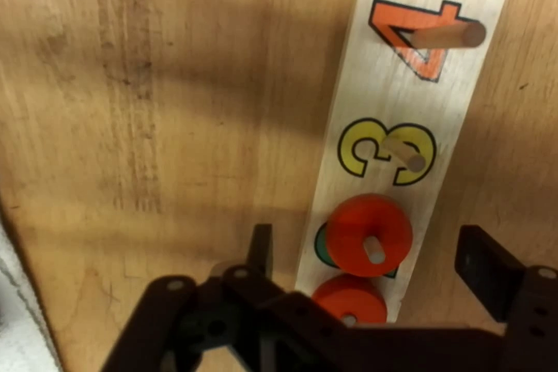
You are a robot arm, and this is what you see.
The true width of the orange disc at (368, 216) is 37 mm.
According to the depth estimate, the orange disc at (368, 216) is 162 mm from the camera.
